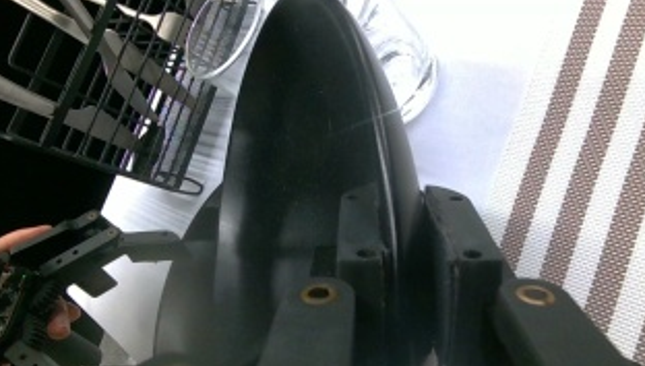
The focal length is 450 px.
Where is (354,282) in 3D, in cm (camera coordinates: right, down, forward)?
(0.6, 1.8, 8.0)

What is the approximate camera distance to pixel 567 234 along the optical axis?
20.1 centimetres

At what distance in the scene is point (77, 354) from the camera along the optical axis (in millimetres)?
309

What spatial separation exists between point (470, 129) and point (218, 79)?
0.16 metres

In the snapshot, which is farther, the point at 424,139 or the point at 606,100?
the point at 424,139

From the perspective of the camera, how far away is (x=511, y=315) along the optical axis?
0.07 meters

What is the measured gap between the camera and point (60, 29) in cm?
36.8

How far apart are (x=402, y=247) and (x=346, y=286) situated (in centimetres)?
2.0

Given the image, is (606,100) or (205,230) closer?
(606,100)

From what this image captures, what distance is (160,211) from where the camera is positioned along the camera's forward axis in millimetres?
443

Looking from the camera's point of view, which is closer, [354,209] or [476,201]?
[354,209]

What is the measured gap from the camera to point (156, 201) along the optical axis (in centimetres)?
45.1

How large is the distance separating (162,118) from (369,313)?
1.322 ft

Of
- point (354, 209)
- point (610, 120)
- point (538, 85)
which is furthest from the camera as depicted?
point (538, 85)

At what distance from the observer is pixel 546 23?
0.788ft

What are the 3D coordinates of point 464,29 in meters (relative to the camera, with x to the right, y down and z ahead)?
(0.089, -0.096, 0.276)

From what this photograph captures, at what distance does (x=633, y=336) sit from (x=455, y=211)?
13.6cm

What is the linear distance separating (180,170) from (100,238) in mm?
101

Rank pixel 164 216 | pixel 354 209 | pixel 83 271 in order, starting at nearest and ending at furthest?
1. pixel 354 209
2. pixel 83 271
3. pixel 164 216

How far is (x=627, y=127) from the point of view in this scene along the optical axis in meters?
0.20

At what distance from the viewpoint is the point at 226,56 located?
1.109 ft

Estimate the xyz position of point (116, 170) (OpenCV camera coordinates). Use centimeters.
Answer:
(-16.2, -1.0, 37.3)

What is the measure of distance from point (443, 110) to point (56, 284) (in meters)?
0.26
